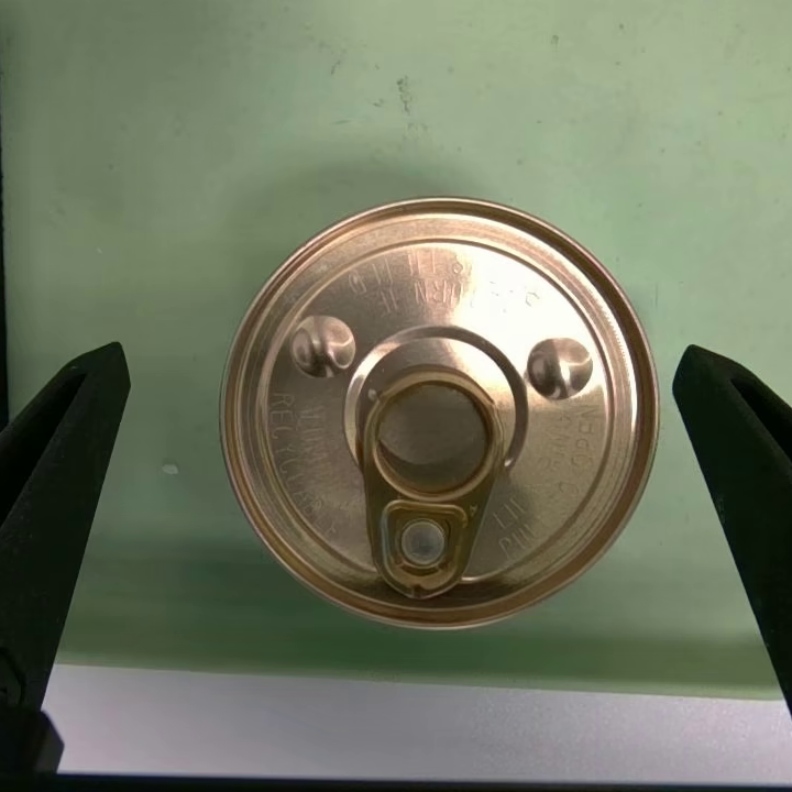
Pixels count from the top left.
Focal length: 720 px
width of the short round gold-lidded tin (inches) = 2.6
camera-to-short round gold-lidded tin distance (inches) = 4.3
